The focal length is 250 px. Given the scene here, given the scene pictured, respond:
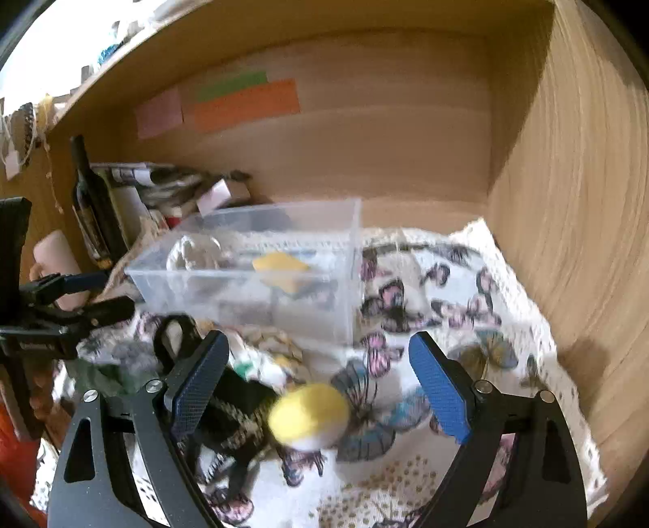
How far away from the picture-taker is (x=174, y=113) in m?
0.37

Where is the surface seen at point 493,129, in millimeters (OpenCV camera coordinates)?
(277, -222, 280)

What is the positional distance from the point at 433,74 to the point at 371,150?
0.17 metres

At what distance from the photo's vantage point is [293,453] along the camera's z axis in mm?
129

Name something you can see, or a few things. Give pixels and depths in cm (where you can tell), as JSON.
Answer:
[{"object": "yellow ball", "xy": [310, 414], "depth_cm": 11.6}, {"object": "dark bottle", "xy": [91, 203]}, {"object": "yellow sponge", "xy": [280, 263], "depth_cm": 27.4}, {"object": "butterfly cloth", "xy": [446, 292], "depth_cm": 24.8}, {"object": "clear plastic bin", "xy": [349, 243]}, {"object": "white crumpled fabric", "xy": [192, 253], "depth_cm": 28.2}]

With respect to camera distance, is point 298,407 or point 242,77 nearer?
point 298,407

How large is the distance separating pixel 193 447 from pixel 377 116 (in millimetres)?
451

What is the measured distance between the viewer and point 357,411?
14.9cm

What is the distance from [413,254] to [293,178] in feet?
0.80

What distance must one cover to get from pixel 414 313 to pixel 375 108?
306mm

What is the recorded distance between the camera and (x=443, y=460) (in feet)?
0.33

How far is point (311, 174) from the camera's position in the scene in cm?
40.7

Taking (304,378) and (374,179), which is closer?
(304,378)

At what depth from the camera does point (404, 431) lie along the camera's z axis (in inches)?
4.49

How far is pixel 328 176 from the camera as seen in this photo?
1.322ft

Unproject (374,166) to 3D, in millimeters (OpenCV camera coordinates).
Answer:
(91, -167, 378)

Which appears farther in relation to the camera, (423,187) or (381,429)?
(423,187)

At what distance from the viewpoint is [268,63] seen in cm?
30.4
